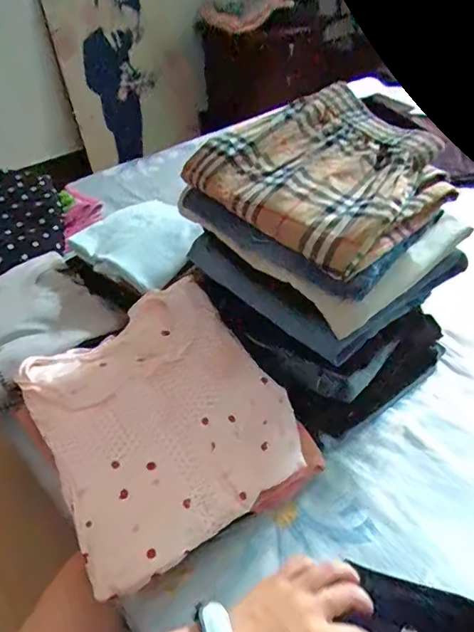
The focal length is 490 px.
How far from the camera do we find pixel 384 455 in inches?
22.39

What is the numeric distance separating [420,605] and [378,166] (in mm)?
419

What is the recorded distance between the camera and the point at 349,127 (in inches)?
21.45

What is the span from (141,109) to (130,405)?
205.3 centimetres

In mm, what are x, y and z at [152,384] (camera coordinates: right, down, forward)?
(-100, 81, 576)

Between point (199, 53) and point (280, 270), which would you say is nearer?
point (280, 270)

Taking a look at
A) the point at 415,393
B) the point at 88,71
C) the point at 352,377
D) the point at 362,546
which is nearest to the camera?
the point at 362,546

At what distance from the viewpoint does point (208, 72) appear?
2.203 metres

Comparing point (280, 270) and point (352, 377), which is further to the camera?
point (352, 377)

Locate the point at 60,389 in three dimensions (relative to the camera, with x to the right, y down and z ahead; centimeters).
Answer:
(-20.8, 8.7, 57.5)

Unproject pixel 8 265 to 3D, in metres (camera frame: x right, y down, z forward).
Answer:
(-0.385, -0.086, 0.824)

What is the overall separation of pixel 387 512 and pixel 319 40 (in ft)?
7.025

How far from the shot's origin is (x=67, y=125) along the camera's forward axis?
2.047m

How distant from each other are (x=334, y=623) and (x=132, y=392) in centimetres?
31.1

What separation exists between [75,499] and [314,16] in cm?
218.0

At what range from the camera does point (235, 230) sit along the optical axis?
1.684ft

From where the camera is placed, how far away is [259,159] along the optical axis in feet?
1.696

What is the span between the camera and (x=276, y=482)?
49.6 centimetres

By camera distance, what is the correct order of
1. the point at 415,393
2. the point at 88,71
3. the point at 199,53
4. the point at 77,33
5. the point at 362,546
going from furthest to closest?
the point at 199,53 → the point at 88,71 → the point at 77,33 → the point at 415,393 → the point at 362,546

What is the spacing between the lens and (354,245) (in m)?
0.436

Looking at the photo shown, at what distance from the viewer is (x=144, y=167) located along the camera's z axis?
1125mm

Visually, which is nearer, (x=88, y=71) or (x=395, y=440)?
(x=395, y=440)

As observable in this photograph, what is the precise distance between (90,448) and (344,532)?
10.92 inches
